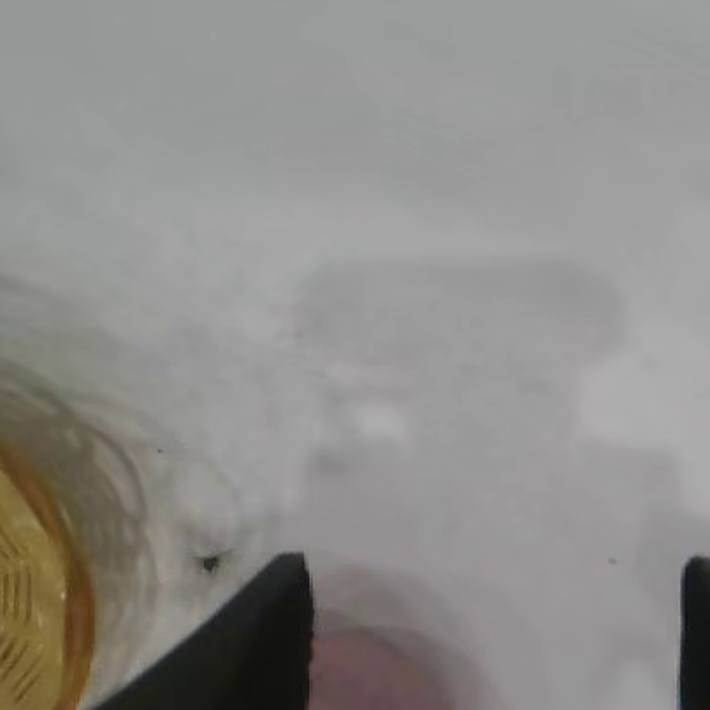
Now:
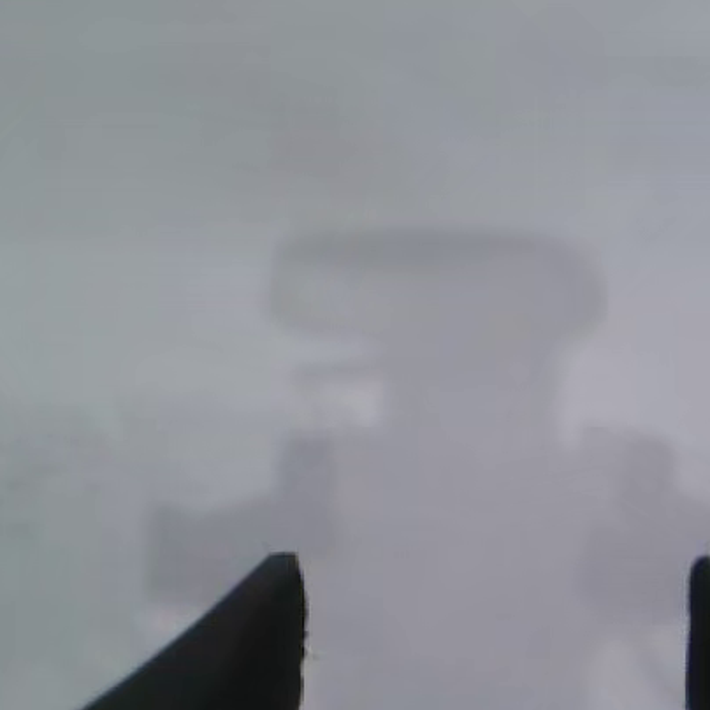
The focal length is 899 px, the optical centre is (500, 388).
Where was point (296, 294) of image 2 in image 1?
[657, 209]
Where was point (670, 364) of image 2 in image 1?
out of view
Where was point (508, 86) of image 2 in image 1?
out of view
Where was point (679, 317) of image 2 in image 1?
out of view
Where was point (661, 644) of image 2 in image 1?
out of view
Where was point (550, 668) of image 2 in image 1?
out of view
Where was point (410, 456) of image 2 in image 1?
out of view
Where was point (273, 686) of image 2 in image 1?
on the gripper
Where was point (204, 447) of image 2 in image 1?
[547, 334]
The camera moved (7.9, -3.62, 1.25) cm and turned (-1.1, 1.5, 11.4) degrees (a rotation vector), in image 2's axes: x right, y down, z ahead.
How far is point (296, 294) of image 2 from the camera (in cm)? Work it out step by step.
Same point in image 1: (657, 209)
Lens distortion: small
Corrected for the turn = (657, 209) rotated by (1.1, -1.5, -11.4) degrees = (593, 167)
Parallax in x = 593 - 296 = 297 px
Pixels from centre = 593 - 500 = 93 px
Depth = (focal length * move right - pixels from centre * move ahead) / parallax = (899 * 7.9 - 93 * 1.25) / 297 = (7102.1 - 116.25) / 297 = 6985.85 / 297 = 23.5 cm
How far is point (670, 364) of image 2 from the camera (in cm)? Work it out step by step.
Same point in image 1: out of view, so can't triangulate
Depth ~ 24.1 cm
